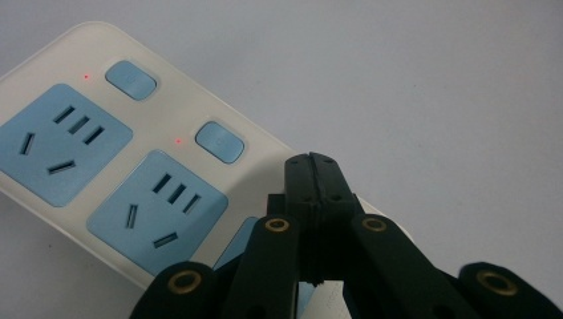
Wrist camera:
- depth of the tiny red light seen at x=177, y=141
Use cm. Leave out the unit. If something is missing from the image, reply skip.
= 10.9
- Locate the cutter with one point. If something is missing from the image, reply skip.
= skip
- Give a pixel on the power strip, and its distance along the optical axis in cm. If something is missing from the image, reply skip.
= x=121, y=160, 10.0 centimetres
- How far away does the surface at x=110, y=45 sit from the point where this was shot? Use cm. Leave out the unit.
= 11.4
- What's the distance from my viewpoint to the surface at x=307, y=190? Use cm. Leave out the unit.
= 8.3
